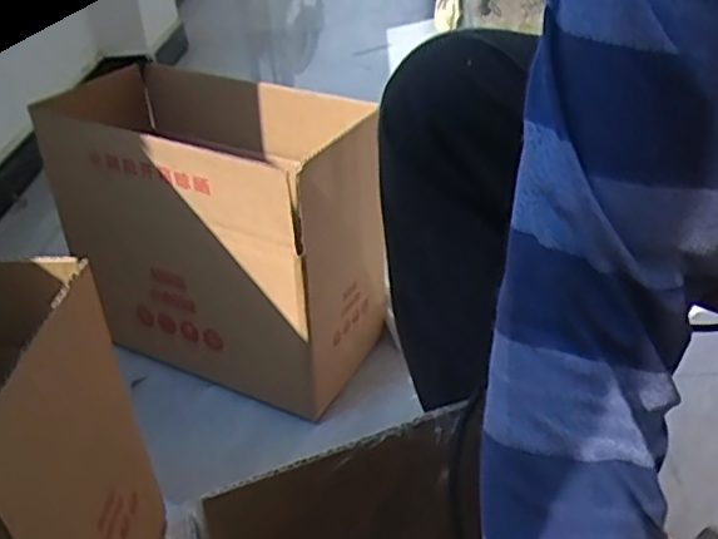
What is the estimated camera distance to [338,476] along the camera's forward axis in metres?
0.398

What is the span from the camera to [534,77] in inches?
12.54

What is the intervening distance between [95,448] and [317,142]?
23.52 inches

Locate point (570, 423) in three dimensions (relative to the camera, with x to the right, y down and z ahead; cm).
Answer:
(9.0, 6.5, 30.4)

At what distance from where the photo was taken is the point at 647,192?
282 millimetres

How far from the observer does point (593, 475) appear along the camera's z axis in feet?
0.996

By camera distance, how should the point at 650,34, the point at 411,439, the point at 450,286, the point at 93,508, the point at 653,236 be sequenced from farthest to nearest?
the point at 93,508 → the point at 450,286 → the point at 411,439 → the point at 653,236 → the point at 650,34

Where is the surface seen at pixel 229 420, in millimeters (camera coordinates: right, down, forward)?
(-153, 179, 848)

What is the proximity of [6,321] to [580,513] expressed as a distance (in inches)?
18.59

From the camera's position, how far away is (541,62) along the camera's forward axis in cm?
31.3

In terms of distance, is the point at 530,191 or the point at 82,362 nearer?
the point at 530,191

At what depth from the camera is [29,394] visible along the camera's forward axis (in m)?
0.523

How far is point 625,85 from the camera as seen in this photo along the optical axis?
0.274 m

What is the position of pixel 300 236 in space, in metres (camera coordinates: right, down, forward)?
(-0.059, -0.033, 0.719)

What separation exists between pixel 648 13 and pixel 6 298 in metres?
0.494

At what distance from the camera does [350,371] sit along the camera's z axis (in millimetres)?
897

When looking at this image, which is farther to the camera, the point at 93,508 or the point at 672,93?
the point at 93,508

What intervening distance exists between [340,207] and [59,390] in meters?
0.343

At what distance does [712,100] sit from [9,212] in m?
1.427

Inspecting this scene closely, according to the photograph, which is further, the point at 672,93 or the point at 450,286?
the point at 450,286

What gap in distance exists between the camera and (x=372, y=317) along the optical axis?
0.912 meters

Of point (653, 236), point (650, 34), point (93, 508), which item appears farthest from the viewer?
point (93, 508)

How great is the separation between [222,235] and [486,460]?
19.72 inches
